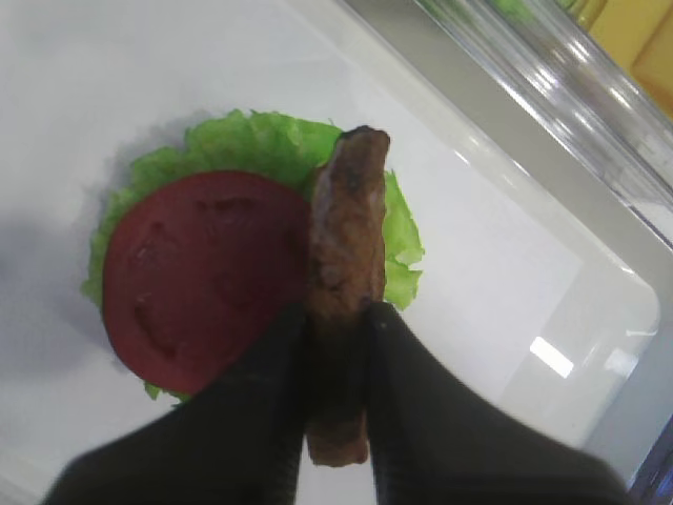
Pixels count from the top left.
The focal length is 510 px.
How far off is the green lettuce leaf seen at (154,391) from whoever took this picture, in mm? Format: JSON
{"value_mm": 183}
